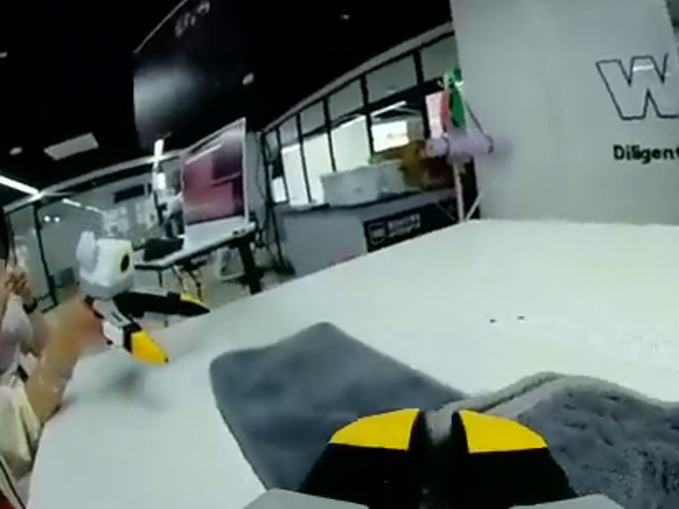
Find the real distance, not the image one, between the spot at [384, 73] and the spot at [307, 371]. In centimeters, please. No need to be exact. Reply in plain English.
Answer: Best guess: 460 centimeters.
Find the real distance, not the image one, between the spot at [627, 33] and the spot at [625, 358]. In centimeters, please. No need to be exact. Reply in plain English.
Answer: Best guess: 258 centimeters.
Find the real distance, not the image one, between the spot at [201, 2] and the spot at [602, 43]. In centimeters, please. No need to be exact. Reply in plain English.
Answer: Best guess: 248 centimeters.
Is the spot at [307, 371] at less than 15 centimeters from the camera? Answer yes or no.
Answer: no
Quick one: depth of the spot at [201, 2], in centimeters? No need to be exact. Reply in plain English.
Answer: 65 centimeters, roughly.
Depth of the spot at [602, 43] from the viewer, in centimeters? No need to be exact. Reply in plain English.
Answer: Looks like 158 centimeters.
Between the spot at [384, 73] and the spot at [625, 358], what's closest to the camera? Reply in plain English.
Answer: The spot at [625, 358] is closest.
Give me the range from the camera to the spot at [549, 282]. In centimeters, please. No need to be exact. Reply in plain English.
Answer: I'd estimate 44 centimeters.
